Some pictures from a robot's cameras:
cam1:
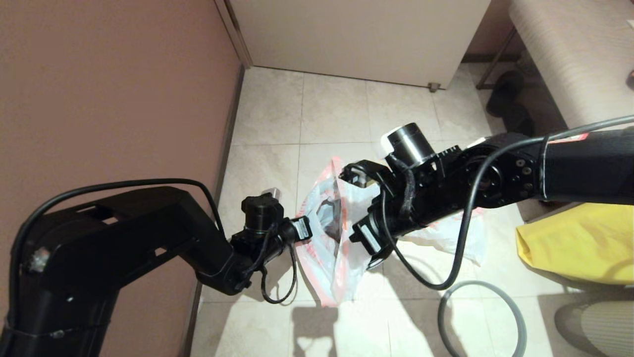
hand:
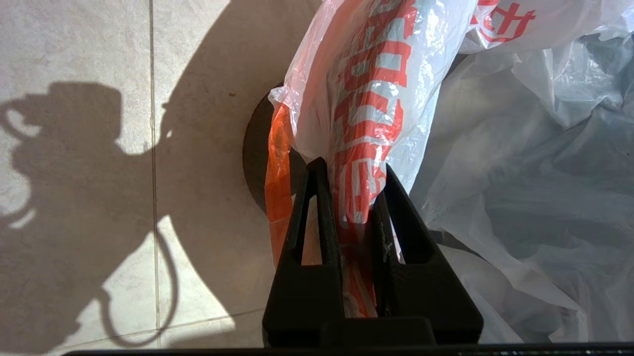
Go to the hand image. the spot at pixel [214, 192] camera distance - 13.5 inches
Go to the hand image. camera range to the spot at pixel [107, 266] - 12.1 inches
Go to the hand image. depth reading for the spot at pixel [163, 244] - 12.8 inches
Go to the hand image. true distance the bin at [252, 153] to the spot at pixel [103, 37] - 6.6 inches
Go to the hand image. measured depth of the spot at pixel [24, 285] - 11.2 inches
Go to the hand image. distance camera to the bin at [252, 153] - 13.8 inches
